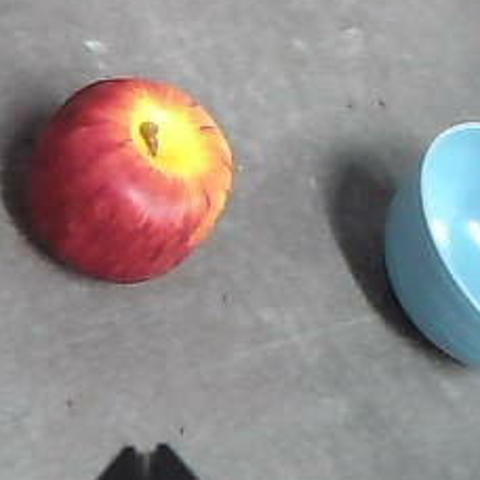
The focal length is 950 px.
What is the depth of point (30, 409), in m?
0.337
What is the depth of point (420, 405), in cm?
42.8
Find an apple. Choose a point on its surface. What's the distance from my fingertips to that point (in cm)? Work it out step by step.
Where the fingertips would meet: pixel (155, 470), depth: about 12.3 cm
Apple: pixel (129, 177), depth: about 32.7 cm
Forward = object depth - fingertip depth = 32.7 - 12.3 = 20.4 cm
Right of the fingertips: about -0.7 cm
Down from the fingertips: about -5.1 cm
Distance = sqrt(forward^2 + right^2 + down^2) = sqrt(20.4^2 + (-0.7)^2 + (-5.1)^2) = 21.0 cm
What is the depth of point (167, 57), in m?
0.458
